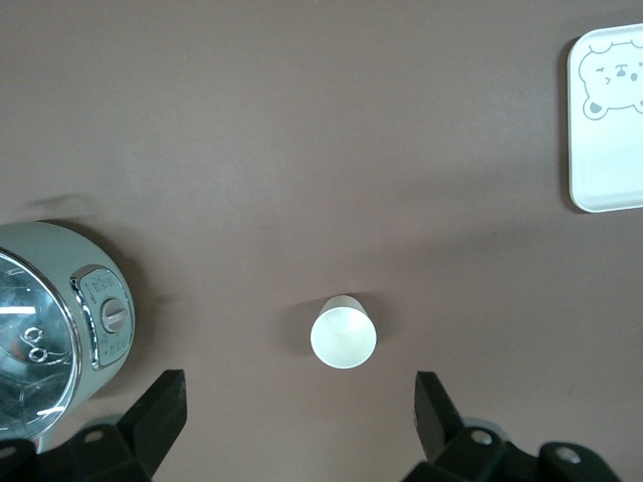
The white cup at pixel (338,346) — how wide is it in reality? About 75 millimeters across.
